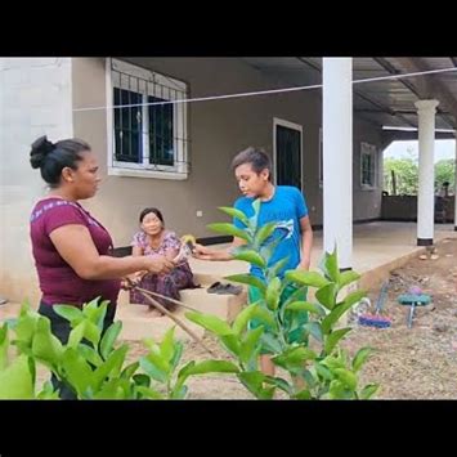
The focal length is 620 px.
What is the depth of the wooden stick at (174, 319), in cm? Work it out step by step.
Edge pixels: (125, 279), (218, 355)
Physical span ~ 20.9 cm
Span in pixels = sqrt((218 - 125)**2 + (355 - 279)**2) = 120 px
Depth = focal length * physical span / span in pixels = 620 * 20.9 / 120 = 108.0 cm
